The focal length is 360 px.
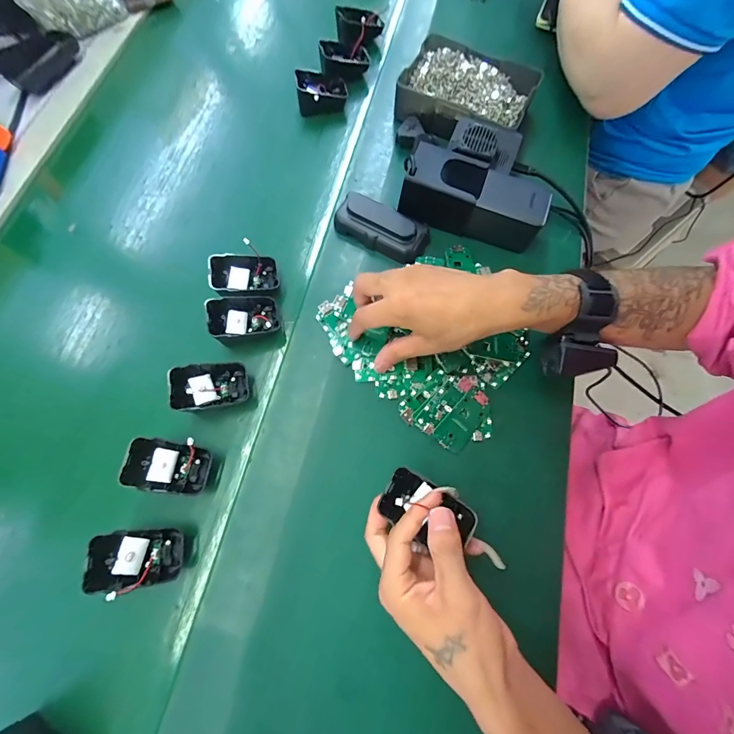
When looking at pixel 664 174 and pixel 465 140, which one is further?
pixel 664 174

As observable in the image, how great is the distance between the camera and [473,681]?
216 mm

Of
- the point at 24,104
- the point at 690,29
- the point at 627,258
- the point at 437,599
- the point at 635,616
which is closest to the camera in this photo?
the point at 437,599

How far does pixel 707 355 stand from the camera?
325 millimetres

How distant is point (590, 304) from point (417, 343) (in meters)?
0.148

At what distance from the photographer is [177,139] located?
487 millimetres

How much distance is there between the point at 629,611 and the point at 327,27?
78.9 cm

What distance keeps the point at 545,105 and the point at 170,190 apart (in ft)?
1.671

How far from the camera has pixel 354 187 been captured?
439mm

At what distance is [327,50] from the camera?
488mm

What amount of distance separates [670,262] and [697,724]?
1.726 meters

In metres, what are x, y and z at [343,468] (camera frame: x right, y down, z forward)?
(-0.024, 0.104, 0.364)

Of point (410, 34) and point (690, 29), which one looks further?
point (410, 34)

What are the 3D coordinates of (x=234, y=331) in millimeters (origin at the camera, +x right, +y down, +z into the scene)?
(-137, -36, 371)

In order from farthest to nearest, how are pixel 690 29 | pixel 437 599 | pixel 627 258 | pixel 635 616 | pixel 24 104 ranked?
pixel 627 258, pixel 24 104, pixel 690 29, pixel 635 616, pixel 437 599

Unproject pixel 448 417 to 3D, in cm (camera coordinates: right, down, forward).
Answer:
(7.8, 4.9, 34.4)

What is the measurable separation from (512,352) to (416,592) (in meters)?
0.245

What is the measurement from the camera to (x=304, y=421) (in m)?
0.342

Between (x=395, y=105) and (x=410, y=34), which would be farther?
(x=410, y=34)

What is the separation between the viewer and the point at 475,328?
29.6 cm

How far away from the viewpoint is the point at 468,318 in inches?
11.48

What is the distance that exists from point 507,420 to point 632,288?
6.20 inches

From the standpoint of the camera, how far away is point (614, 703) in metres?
0.322
